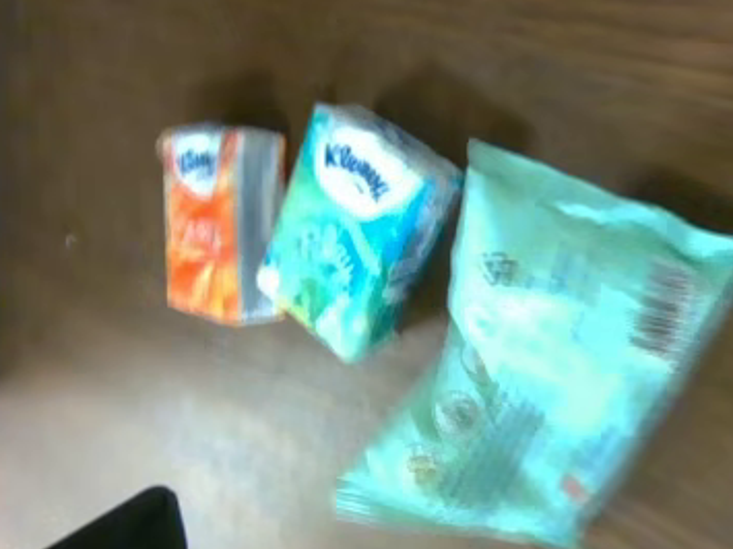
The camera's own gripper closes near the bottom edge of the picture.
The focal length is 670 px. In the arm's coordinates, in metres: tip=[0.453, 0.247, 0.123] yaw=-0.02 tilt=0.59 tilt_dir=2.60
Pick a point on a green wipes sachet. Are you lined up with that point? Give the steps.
Green wipes sachet: pixel (595, 285)
Going straight down, the gripper lands at: (643, 369)
Error right in the image ≈ -0.011 m
Error up in the image ≈ 0.022 m
Image right, in the arm's axes = (cos(yaw), sin(yaw)) = (cos(-0.02), sin(-0.02)) = (1.000, -0.020)
Image up, in the arm's axes = (-sin(yaw), cos(yaw)) = (0.020, 1.000)
Move = error right × image right + error up × image up = -0.011 × (1.000, -0.020) + 0.022 × (0.020, 1.000) = (-0.011, 0.022) m
New position = tip + move = (0.453, 0.247) + (-0.011, 0.022) = (0.442, 0.269) m
Distance to move = √((-0.011)² + 0.022²) = 0.025 m
Lined up (within 0.02 m)? 0.025 ≥ 0.02, so no
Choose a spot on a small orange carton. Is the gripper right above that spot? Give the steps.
Small orange carton: pixel (224, 162)
Going straight down, the gripper lands at: (643, 369)
Error right in the image ≈ -0.163 m
Error up in the image ≈ 0.056 m
Image right, in the arm's axes = (cos(yaw), sin(yaw)) = (cos(-0.02), sin(-0.02)) = (1.000, -0.020)
Image up, in the arm's axes = (-sin(yaw), cos(yaw)) = (0.020, 1.000)
Move = error right × image right + error up × image up = -0.163 × (1.000, -0.020) + 0.056 × (0.020, 1.000) = (-0.162, 0.059) m
New position = tip + move = (0.453, 0.247) + (-0.162, 0.059) = (0.291, 0.306) m
Distance to move = √((-0.162)² + 0.059²) = 0.172 m
Lined up (within 0.02 m)? 0.172 ≥ 0.02, so no
